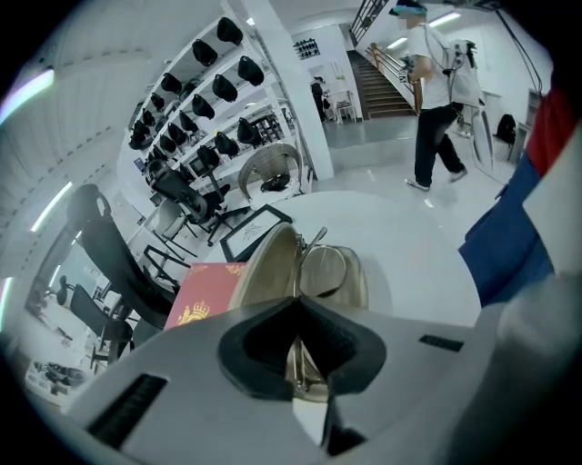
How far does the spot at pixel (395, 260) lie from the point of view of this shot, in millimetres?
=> 191 mm
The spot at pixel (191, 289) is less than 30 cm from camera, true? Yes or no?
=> yes
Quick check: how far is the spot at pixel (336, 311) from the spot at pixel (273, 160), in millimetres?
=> 1210 mm
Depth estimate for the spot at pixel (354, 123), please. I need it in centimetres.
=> 228.8 cm
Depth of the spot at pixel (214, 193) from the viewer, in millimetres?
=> 1532 mm
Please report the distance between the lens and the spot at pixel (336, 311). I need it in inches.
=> 3.0 in
